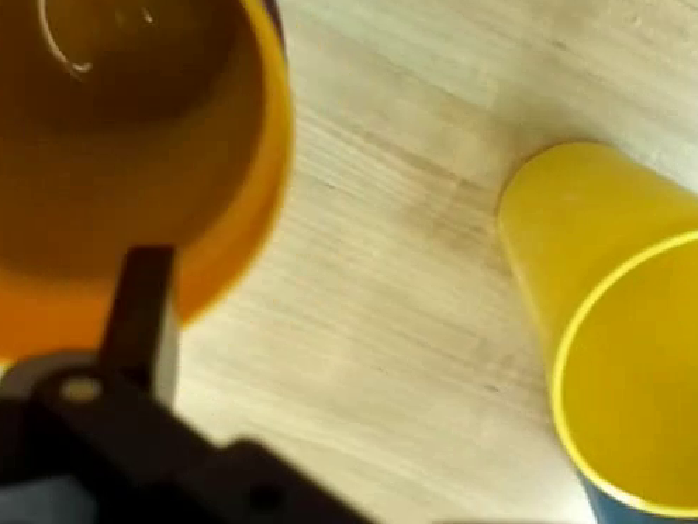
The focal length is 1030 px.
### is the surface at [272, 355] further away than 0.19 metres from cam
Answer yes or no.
yes

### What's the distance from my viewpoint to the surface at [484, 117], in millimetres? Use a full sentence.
The camera is separated from the surface at [484, 117] by 388 millimetres.

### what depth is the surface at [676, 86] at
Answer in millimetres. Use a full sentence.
The surface at [676, 86] has a depth from the camera of 389 millimetres.

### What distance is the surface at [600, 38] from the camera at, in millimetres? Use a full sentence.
The surface at [600, 38] is at a depth of 380 millimetres.

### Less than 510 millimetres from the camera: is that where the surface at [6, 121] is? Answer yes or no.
yes

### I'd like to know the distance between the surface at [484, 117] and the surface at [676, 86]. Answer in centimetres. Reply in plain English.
Straight-line distance, the surface at [484, 117] to the surface at [676, 86]: 7.1 centimetres.

